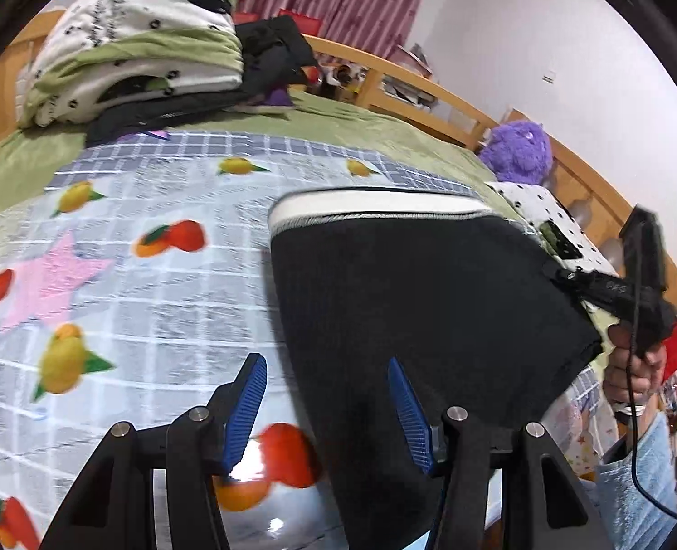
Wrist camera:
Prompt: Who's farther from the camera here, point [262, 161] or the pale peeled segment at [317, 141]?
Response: Can't see any pale peeled segment.

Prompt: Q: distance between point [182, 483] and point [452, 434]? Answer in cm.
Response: Around 7.5 cm.

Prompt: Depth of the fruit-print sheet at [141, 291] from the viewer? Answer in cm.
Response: Around 20.2 cm.

